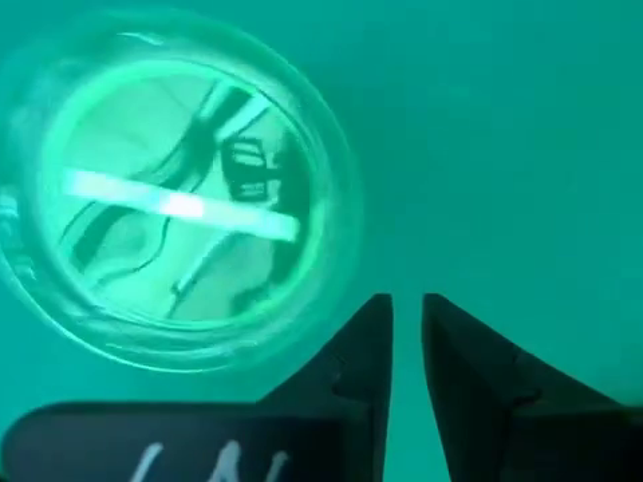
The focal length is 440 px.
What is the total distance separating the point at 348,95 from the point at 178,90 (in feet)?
0.237

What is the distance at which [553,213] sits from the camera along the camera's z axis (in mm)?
205

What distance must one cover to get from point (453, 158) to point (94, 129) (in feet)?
0.520

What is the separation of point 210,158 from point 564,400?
0.575 feet

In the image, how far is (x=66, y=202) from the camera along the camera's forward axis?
0.205 metres

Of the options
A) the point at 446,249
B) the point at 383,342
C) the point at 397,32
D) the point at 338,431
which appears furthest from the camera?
the point at 446,249

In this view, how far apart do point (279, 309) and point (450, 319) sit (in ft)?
0.464

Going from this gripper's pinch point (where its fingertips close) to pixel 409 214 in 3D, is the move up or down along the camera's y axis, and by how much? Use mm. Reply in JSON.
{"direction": "up", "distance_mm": 33}

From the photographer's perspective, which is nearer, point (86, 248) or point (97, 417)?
point (97, 417)

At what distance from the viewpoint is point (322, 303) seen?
0.219 meters

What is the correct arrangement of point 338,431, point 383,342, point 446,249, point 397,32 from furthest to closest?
1. point 446,249
2. point 397,32
3. point 383,342
4. point 338,431

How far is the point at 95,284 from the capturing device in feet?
0.709

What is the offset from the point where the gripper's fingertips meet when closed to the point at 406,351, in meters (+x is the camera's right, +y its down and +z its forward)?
(0.024, 0.038, 0.119)

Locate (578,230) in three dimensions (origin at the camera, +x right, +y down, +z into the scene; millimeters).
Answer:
(130, -5, 207)

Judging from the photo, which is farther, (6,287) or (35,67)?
(6,287)

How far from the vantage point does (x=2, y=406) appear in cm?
23.5

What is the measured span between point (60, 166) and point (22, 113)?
0.082 feet

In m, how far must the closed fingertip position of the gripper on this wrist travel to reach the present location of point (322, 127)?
0.114

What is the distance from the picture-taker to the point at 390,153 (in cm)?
19.7

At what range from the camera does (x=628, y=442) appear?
33mm

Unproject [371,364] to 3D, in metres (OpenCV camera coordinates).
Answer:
(0.008, 0.020, 0.069)

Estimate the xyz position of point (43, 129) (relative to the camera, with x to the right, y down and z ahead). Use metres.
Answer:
(-0.117, -0.047, 0.196)

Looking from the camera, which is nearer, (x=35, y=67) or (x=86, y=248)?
(x=35, y=67)

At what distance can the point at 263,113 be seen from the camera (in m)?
0.193

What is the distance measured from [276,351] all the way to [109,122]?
13.1 cm

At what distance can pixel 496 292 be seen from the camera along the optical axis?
217 mm

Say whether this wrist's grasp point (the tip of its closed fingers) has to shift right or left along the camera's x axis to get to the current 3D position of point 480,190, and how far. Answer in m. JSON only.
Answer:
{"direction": "right", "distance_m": 0.055}
